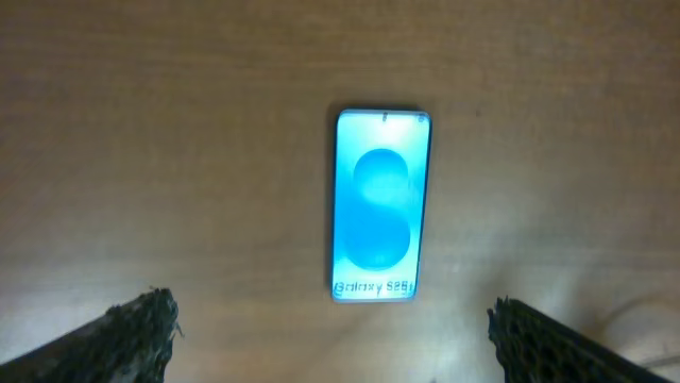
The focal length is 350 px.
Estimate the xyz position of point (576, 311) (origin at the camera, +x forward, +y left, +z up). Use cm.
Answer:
(32.9, -22.7, -11.5)

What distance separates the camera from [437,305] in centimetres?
31.4

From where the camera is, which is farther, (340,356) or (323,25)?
(340,356)

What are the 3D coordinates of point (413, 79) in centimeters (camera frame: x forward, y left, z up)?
(26.9, -5.7, 8.8)

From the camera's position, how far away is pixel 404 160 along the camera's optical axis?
272 mm

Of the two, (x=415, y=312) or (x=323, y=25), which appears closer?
(x=323, y=25)

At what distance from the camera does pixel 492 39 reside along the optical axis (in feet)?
0.880

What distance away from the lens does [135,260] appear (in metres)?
0.280

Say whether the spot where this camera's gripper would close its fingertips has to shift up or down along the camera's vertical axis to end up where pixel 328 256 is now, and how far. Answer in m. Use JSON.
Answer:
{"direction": "down", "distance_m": 0.021}

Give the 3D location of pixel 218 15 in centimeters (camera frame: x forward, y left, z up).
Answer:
(24.7, 8.8, 12.7)

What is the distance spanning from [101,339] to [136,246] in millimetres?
238

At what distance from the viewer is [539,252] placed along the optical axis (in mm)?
312

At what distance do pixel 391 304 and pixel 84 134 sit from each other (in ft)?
0.927

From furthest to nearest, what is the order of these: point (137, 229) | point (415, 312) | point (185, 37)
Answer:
point (415, 312)
point (137, 229)
point (185, 37)

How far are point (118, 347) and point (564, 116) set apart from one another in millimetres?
332

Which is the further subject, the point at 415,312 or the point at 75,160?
the point at 415,312

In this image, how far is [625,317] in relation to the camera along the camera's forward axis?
336 millimetres

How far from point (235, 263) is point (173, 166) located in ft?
0.301

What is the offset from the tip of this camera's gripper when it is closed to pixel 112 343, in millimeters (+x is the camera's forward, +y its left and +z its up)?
(-22, 48, 1)

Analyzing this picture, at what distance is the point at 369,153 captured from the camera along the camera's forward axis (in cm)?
26.8

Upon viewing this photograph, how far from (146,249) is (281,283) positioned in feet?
0.370

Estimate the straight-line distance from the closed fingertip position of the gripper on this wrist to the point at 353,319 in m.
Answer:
0.229

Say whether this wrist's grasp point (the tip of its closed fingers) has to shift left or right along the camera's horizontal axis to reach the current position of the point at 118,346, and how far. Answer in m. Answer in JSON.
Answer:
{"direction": "left", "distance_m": 0.048}

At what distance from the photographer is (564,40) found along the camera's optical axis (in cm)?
27.4

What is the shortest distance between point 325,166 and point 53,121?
0.204 metres

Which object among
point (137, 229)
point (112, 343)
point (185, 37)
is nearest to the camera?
point (112, 343)

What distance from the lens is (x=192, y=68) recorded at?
25.3cm
